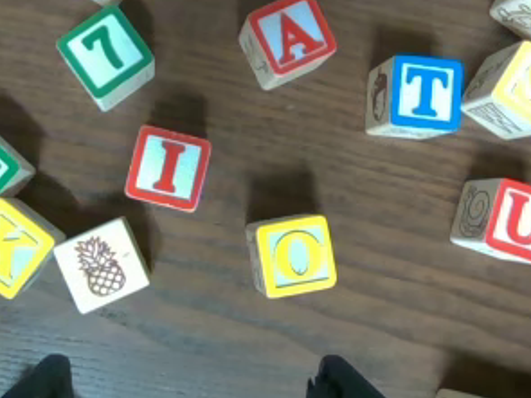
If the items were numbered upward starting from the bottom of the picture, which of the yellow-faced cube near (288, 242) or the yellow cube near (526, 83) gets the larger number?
The yellow cube
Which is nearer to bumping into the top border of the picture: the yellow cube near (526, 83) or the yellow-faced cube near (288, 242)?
The yellow cube
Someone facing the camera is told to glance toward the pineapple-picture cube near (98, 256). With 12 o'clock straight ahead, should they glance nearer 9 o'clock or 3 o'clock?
3 o'clock
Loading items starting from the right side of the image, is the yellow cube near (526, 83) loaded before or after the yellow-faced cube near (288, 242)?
Before
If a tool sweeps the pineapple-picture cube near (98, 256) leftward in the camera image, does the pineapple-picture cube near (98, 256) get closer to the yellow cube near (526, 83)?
No
